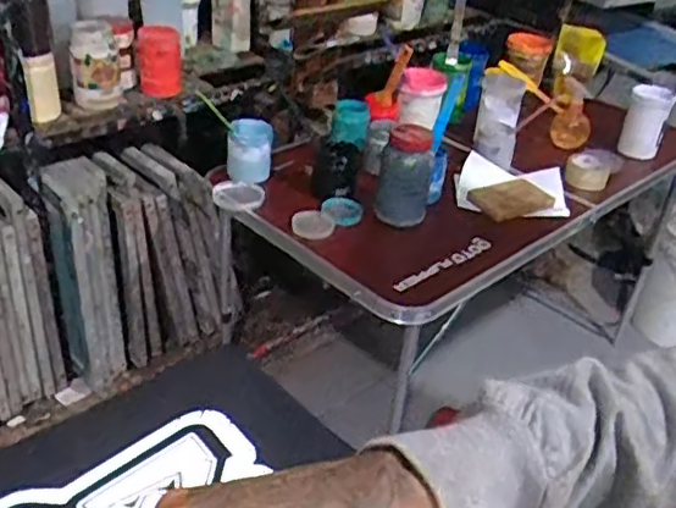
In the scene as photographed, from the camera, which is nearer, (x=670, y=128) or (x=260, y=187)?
(x=260, y=187)

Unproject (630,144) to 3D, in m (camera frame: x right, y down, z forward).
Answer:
(0.661, -0.247, 1.637)

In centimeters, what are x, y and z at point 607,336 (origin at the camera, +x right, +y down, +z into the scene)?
(80.6, 24.7, 216.9)

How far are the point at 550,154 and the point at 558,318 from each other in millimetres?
615

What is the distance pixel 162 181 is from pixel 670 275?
1274mm

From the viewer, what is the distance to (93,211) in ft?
4.72

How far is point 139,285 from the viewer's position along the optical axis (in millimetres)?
1590

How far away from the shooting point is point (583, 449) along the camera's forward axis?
288 mm

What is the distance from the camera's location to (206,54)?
176.4cm

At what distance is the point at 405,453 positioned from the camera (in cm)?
27.1

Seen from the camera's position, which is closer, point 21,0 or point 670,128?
point 21,0

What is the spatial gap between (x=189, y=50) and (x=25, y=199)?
0.60 metres

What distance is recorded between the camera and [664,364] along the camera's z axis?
0.35m

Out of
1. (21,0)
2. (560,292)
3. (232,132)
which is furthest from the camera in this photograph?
(560,292)

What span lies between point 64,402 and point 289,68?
91.6 centimetres

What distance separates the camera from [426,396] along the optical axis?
1.92 metres

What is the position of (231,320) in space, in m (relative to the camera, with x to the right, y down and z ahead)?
(-0.250, 0.156, 1.694)

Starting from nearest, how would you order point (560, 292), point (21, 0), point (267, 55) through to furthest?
1. point (21, 0)
2. point (267, 55)
3. point (560, 292)

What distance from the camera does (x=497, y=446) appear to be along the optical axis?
28.2cm

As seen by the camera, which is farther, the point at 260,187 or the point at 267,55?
the point at 267,55

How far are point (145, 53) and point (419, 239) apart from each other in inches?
28.23

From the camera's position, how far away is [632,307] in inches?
75.07

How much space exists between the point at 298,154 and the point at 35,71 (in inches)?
19.91
